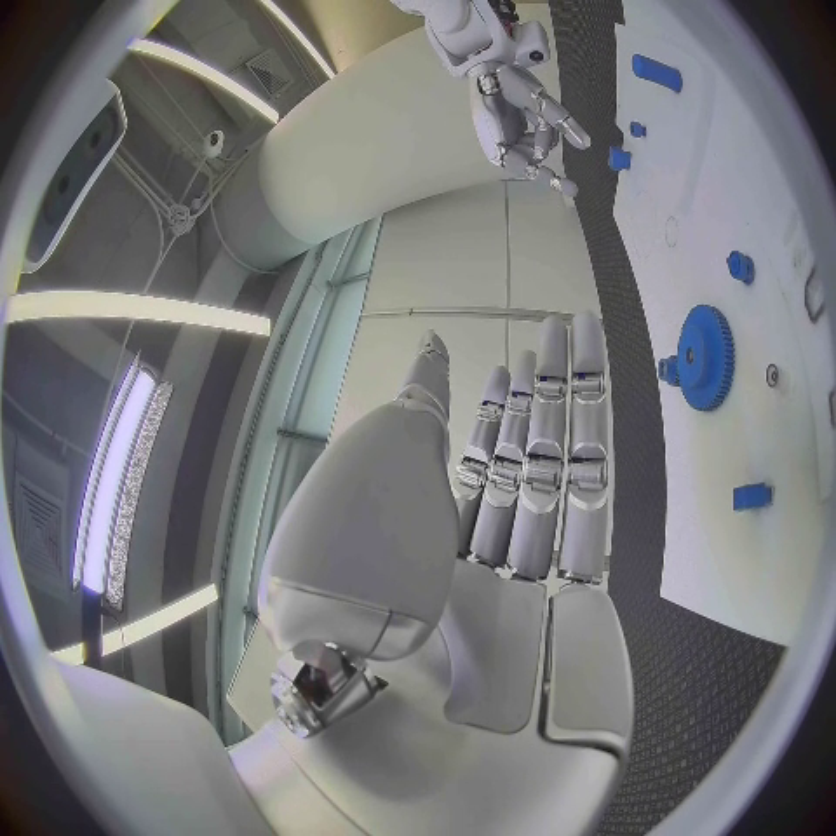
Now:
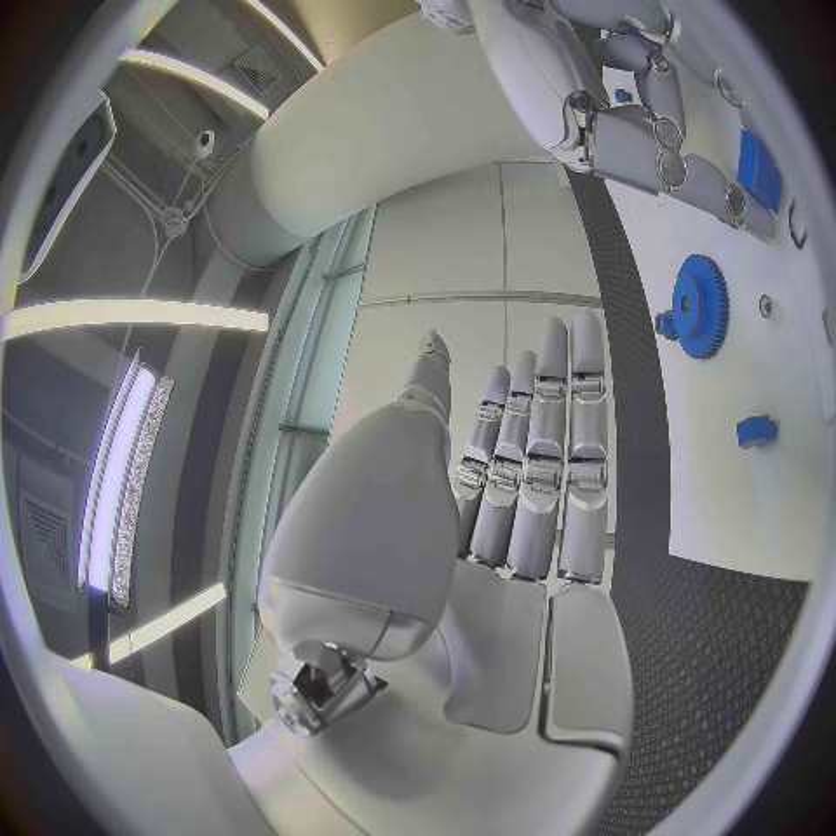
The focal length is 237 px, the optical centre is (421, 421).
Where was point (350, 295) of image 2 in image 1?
[353, 304]
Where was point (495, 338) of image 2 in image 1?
[496, 355]
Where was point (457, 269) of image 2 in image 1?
[460, 284]
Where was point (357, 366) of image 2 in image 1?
[358, 376]
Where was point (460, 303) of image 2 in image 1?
[462, 319]
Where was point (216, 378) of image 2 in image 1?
[217, 378]
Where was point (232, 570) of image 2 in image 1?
[225, 571]
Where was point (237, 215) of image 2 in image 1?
[244, 216]
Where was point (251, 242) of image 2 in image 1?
[257, 245]
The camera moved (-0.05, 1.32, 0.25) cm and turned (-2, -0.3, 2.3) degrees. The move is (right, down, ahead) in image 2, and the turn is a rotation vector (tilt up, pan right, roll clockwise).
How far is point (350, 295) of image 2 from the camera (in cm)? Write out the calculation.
In image 1: (353, 304)
Lens distortion: too large to triangulate
Estimated depth ≈ 171.0 cm
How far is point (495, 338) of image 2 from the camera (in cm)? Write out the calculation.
In image 1: (496, 355)
Lens distortion: too large to triangulate
Estimated depth ≈ 108.6 cm
